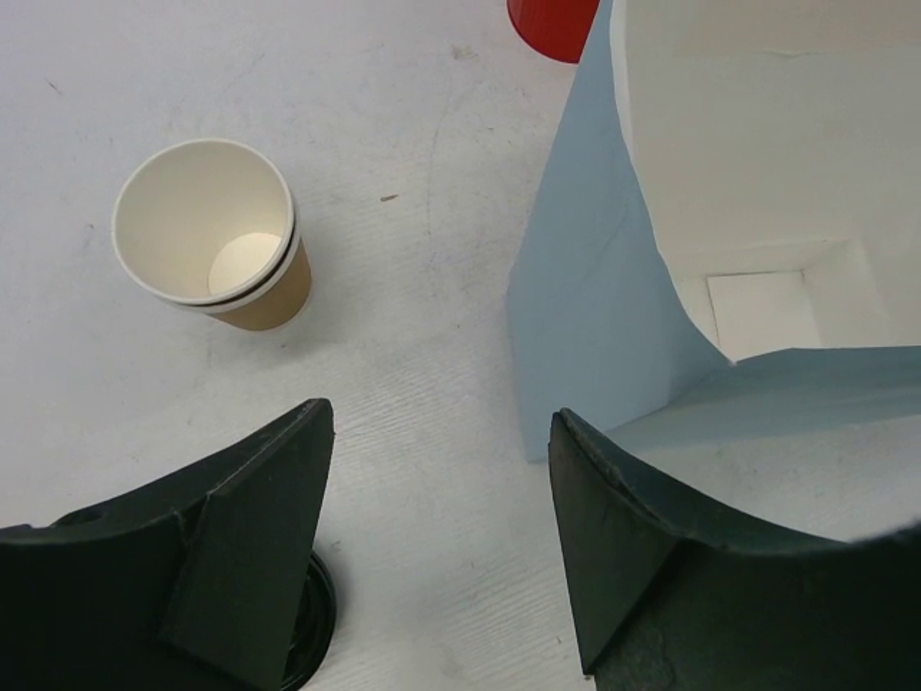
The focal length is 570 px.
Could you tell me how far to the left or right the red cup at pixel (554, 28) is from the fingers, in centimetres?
Right 6.8 centimetres.
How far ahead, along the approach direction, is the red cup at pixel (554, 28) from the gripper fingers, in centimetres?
34.6 centimetres.
